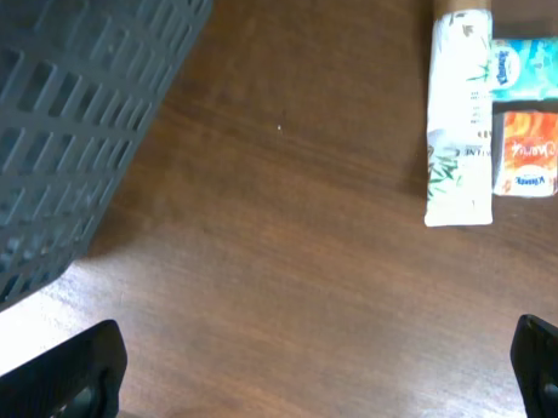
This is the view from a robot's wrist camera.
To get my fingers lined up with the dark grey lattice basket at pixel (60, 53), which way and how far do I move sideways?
13.3 cm to the left

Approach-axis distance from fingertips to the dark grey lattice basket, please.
14.1 cm

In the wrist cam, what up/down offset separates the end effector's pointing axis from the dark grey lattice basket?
5.2 cm up

